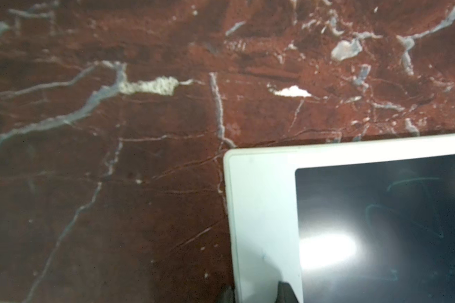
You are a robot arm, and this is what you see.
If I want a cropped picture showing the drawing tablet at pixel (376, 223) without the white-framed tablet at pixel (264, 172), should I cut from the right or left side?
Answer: left
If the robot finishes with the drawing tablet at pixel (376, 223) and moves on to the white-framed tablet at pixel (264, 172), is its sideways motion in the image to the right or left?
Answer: left
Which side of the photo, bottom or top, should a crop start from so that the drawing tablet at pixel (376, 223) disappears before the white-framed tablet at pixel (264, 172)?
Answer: bottom
